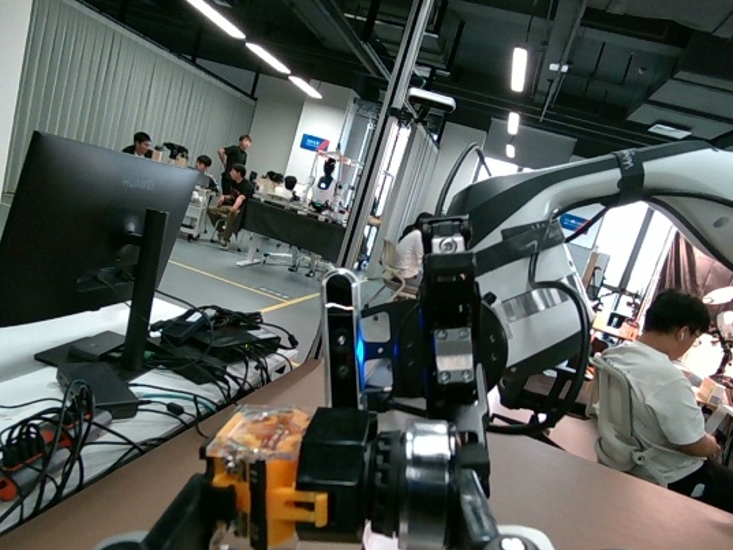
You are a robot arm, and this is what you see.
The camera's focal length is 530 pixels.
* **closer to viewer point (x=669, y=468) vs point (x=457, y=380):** point (x=457, y=380)
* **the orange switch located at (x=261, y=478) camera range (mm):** 133
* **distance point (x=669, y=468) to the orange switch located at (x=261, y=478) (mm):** 2460
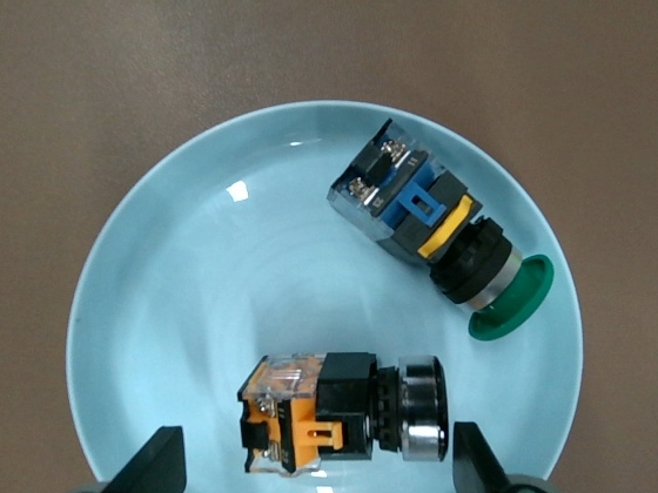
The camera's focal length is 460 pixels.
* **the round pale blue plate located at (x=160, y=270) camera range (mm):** 176
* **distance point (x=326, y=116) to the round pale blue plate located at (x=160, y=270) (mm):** 85
